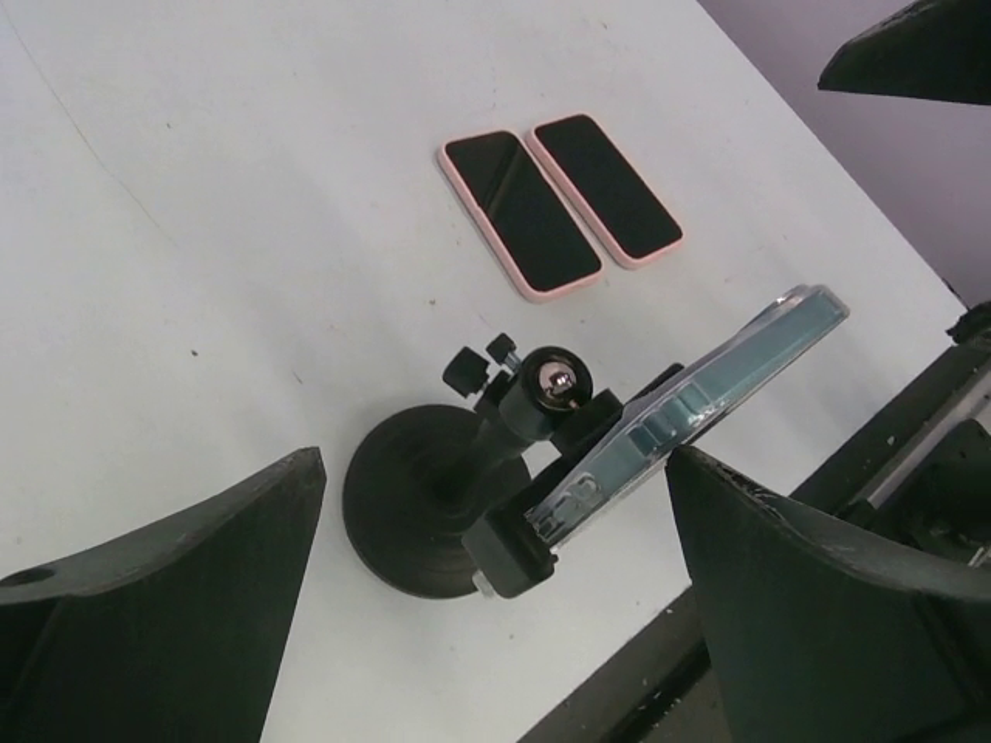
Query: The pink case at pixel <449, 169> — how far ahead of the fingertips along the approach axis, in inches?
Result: around 13.3 in
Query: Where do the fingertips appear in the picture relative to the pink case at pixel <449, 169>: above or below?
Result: below
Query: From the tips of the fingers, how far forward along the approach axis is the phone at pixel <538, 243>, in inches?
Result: around 11.4 in
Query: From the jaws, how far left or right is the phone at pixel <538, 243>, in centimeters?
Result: right 3.1 cm
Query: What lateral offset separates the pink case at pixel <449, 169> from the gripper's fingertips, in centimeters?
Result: left 3.6 cm
